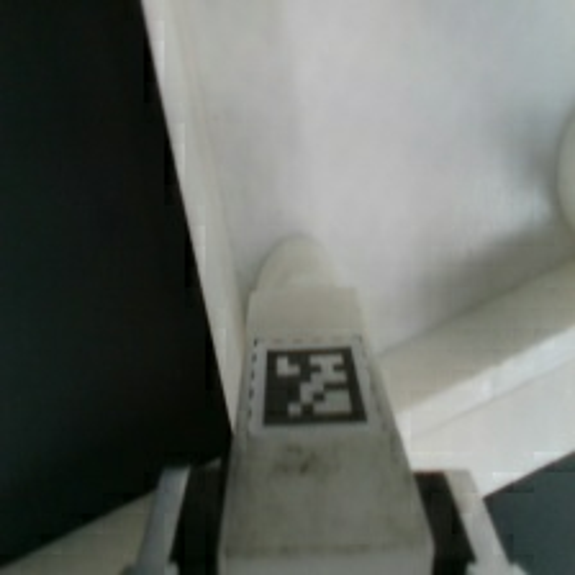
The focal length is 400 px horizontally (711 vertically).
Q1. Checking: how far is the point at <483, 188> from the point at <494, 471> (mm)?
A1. 56

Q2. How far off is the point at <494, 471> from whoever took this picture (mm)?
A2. 137

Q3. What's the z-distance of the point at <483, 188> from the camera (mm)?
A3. 149

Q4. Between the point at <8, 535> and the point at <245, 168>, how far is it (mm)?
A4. 127

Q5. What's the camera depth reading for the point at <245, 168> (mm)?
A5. 141

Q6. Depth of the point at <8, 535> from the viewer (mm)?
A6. 161

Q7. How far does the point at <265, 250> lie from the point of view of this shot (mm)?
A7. 147

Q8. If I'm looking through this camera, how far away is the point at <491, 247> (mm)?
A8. 153

